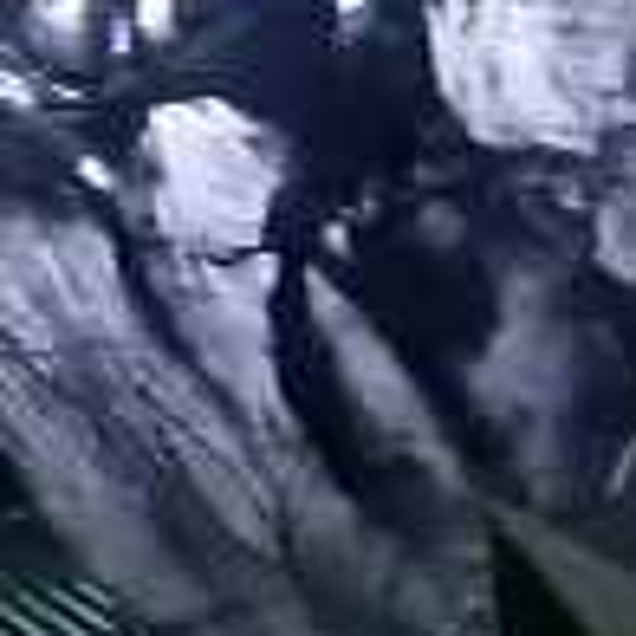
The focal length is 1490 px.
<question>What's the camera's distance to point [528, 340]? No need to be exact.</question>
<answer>Around 13 in.</answer>
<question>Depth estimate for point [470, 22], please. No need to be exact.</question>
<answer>It's roughly 11 in from the lens.</answer>
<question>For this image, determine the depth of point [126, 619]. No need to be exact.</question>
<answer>I'd estimate 13 in.</answer>
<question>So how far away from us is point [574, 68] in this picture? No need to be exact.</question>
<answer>Depth: 12 in.</answer>
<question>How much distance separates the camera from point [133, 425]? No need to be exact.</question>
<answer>Somewhere near 12 in.</answer>
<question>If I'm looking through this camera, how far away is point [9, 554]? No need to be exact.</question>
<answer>Looks like 12 in.</answer>
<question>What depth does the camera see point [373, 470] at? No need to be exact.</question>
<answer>Roughly 13 in.</answer>
